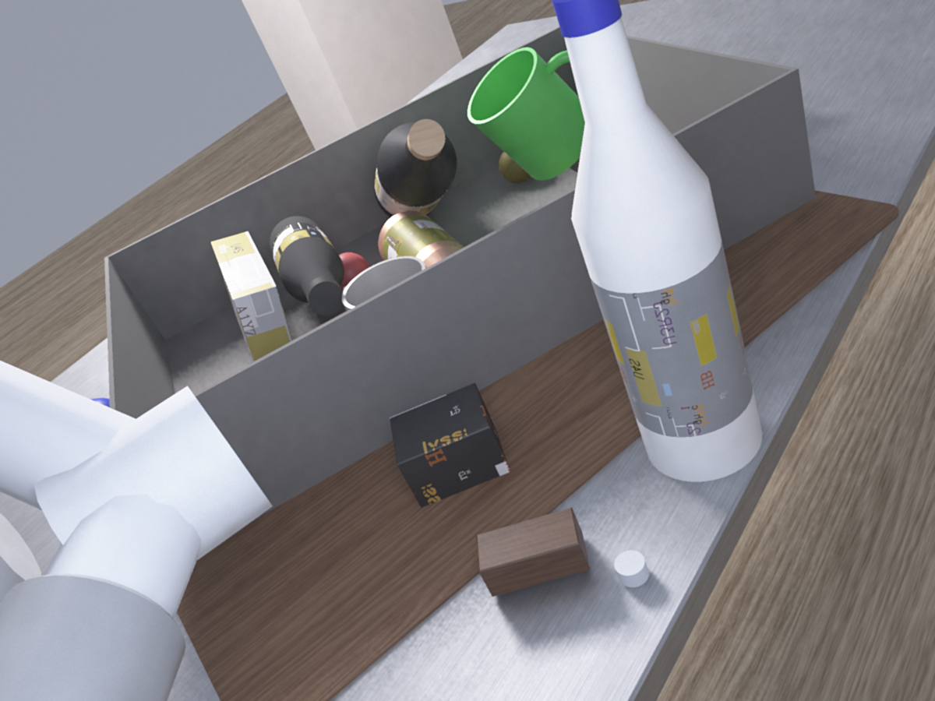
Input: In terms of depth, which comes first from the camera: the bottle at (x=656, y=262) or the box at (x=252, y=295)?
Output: The bottle
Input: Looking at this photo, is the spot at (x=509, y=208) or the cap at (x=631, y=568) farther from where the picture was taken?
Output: The spot at (x=509, y=208)
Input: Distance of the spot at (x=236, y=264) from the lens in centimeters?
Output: 81.4 centimetres
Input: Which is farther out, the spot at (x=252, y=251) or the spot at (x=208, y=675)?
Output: The spot at (x=252, y=251)
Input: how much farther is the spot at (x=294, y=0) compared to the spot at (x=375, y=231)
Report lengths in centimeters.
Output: 147.7 centimetres
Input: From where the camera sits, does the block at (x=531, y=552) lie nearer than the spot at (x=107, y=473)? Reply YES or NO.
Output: NO
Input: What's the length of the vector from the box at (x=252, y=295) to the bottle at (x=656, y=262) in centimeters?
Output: 42.8 centimetres
